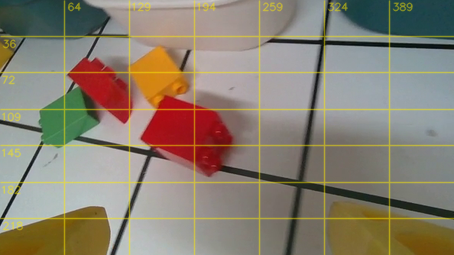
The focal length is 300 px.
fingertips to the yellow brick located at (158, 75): 0.143 m.
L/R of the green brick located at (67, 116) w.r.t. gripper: Left.
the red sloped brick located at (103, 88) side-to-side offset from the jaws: Left: 0.075 m.
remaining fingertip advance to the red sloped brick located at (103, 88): 0.122 m.
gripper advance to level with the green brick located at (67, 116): 0.131 m.
